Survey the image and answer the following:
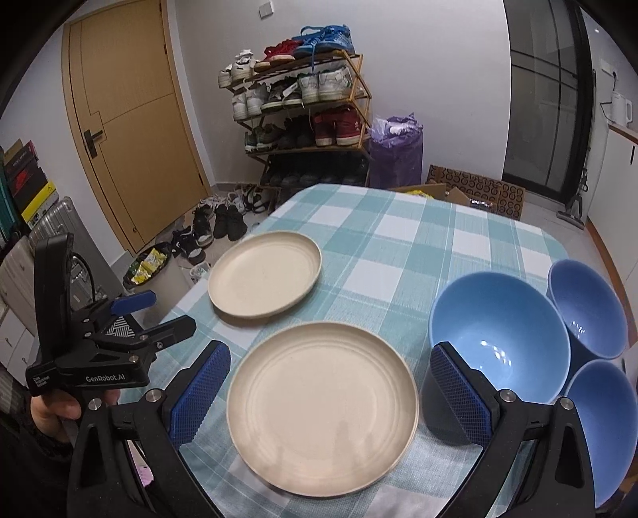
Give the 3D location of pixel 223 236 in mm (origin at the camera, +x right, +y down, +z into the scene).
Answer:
(-648, -240, 1370)

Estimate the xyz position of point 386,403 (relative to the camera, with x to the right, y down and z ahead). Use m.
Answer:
(0.060, 0.136, 0.230)

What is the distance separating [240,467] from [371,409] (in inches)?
6.44

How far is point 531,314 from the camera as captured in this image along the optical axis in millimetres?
214

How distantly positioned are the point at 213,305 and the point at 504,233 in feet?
1.916

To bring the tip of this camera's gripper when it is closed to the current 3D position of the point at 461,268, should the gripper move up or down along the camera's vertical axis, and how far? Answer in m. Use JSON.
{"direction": "up", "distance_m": 0.048}

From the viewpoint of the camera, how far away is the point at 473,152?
0.888 meters

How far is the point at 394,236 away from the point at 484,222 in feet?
0.725

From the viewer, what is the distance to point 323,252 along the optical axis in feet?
1.437

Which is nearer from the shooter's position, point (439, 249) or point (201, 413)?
point (201, 413)

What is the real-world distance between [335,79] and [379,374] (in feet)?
3.226

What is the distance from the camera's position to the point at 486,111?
2.350 ft

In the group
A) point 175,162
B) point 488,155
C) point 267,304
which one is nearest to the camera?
point 267,304

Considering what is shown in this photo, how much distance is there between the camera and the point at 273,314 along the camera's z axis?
35.0cm

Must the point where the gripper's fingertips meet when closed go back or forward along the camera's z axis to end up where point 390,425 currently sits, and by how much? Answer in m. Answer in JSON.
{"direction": "forward", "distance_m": 0.081}

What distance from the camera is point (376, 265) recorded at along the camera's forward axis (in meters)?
0.397

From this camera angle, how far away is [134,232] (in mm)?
1418

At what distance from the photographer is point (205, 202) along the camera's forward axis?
169.1cm

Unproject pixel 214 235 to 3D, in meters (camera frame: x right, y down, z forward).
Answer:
(-0.717, -0.250, 1.382)

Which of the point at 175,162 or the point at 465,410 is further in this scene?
the point at 175,162

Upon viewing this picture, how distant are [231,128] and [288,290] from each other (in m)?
1.703

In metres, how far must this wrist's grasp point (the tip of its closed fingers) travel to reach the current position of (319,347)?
0.168

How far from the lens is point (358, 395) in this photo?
0.243 m

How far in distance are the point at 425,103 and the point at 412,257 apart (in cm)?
90.4

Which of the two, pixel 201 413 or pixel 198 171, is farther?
pixel 198 171

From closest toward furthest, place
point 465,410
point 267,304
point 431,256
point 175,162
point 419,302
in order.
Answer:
point 465,410
point 419,302
point 267,304
point 431,256
point 175,162

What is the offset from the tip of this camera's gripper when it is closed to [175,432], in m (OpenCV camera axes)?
(-0.052, 0.016, -0.073)
